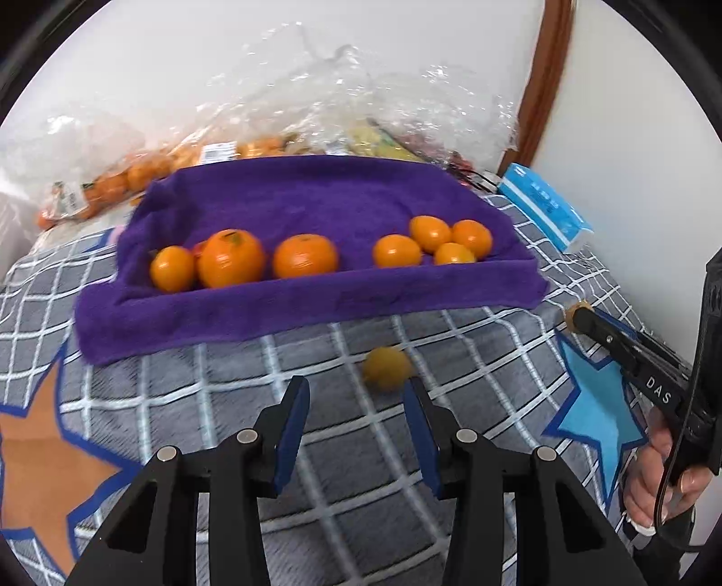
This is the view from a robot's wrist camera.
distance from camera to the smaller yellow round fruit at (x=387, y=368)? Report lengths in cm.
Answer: about 14.4 centimetres
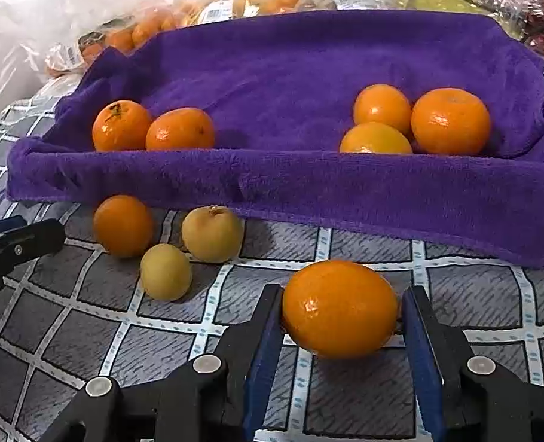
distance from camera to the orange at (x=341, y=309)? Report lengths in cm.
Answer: about 10.1 centimetres
